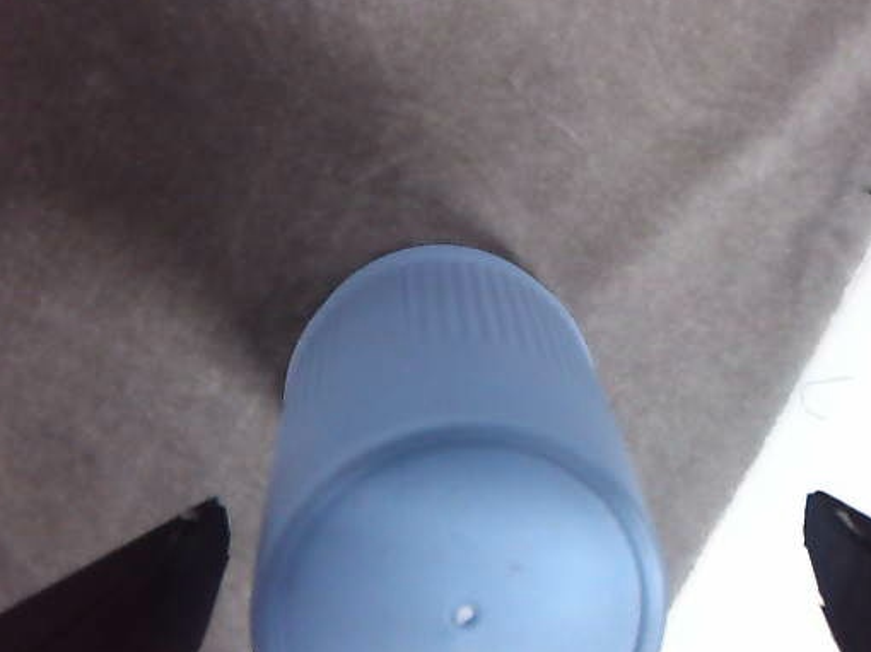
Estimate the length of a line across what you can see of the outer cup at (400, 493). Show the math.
Real size ≈ 5.2 cm
Endpoints: (270, 493), (637, 493)
Size in pixels = 637 − 270 = 367 px
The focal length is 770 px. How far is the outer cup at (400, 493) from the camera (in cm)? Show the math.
Distance = focal length × real size / size in pixels = 770 × 5.2 / 367 = 10.9 cm
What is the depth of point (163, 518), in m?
0.228
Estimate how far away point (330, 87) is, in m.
0.213
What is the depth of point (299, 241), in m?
0.219
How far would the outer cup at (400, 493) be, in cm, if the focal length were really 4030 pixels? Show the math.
Distance = focal length × real size / size in pixels = 4030 × 5.2 / 367 = 57.1 cm
